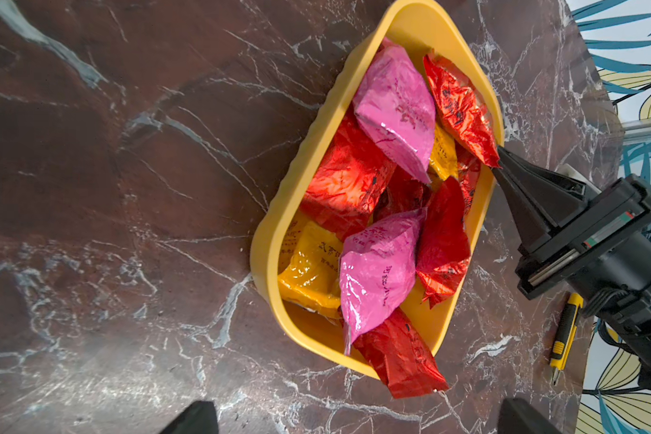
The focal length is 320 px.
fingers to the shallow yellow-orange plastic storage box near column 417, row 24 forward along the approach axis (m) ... 0.223
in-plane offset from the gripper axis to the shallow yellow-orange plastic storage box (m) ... right 0.047 and up 0.107
